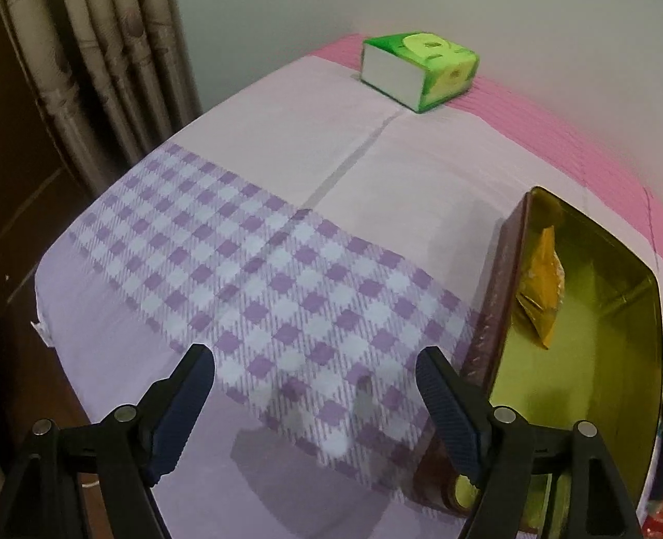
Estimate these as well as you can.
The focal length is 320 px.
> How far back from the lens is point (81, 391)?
Point (81, 391) lies at roughly 0.165 m from the camera.
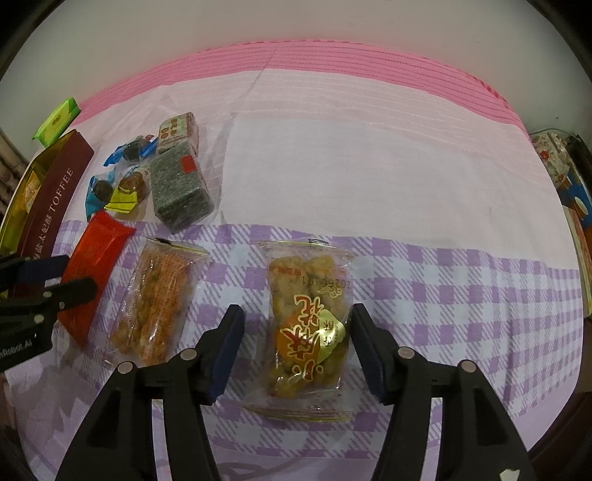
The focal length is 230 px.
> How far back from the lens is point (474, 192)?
Point (474, 192) lies at roughly 0.143 m from the camera.
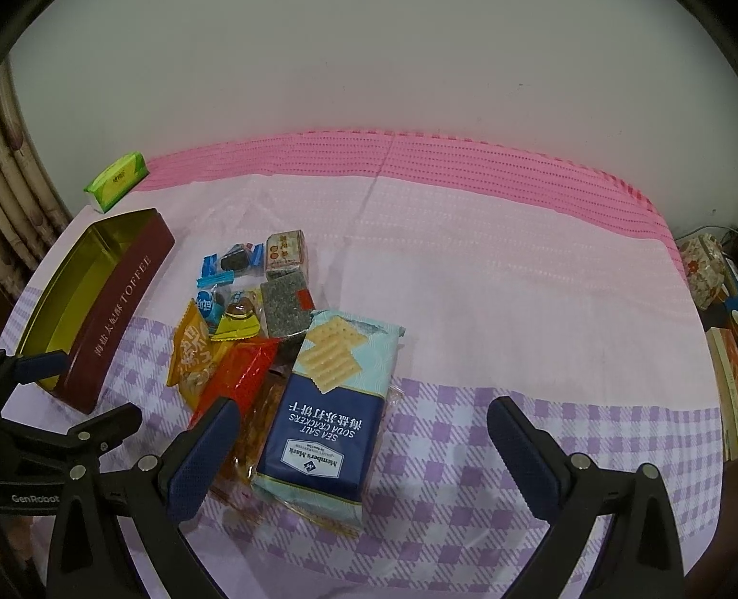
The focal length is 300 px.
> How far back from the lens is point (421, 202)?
Point (421, 202) lies at roughly 0.311 m from the camera.
